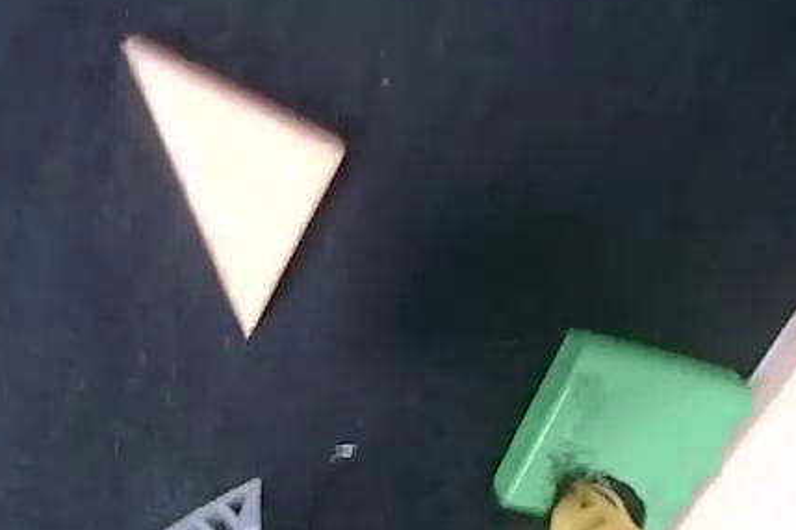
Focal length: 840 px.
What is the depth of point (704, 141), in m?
0.13
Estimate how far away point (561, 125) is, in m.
0.13
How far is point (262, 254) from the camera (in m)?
0.13
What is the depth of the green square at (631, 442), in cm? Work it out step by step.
Physical size ≈ 3.5 cm
Endpoints: (526, 413), (721, 467)
Apparent size = sqrt((721 - 526)^2 + (467 - 413)^2) = 202 px
Distance from the camera = focal length * physical size / apparent size = 840 * 3.5 / 202 = 14.6 cm
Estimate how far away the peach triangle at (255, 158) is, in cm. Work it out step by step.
Physical size ≈ 2.3 cm
Endpoints: (182, 190), (323, 129)
Apparent size = sqrt((323 - 182)^2 + (190 - 129)^2) = 154 px
Distance from the camera = focal length * physical size / apparent size = 840 * 2.3 / 154 = 12.5 cm
